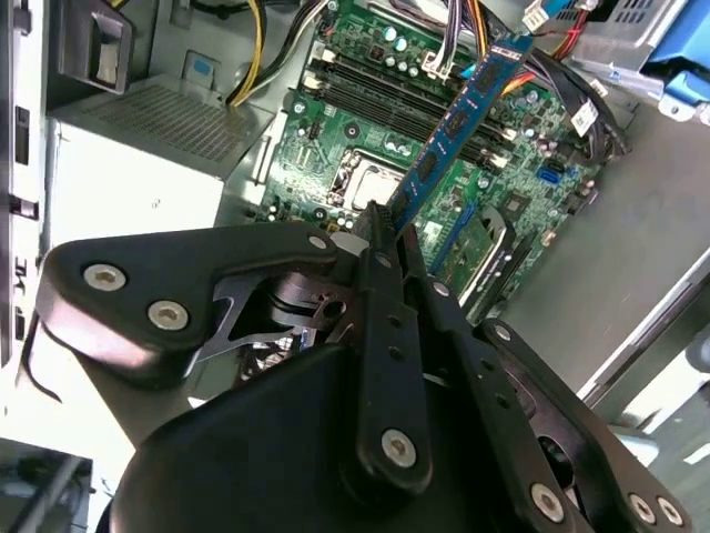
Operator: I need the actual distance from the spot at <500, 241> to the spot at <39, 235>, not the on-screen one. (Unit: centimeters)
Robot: ~27.3 centimeters
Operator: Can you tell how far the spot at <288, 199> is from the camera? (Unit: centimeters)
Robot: ~36.6 centimeters
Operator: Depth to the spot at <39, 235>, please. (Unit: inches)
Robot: ~8.6 inches
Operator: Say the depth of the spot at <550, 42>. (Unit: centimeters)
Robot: ~26.9 centimeters
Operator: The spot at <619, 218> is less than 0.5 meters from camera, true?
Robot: Yes
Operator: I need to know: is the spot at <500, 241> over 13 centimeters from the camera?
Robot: Yes
